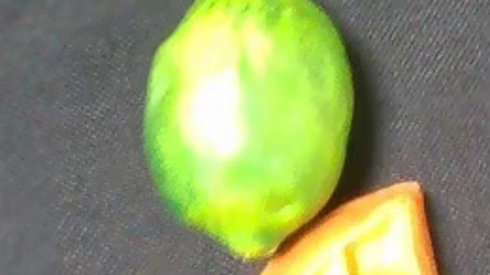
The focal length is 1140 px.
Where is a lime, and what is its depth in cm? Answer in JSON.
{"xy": [249, 112], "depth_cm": 33.5}
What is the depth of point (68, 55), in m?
0.399
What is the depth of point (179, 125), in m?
0.342
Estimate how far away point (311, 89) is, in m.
0.342
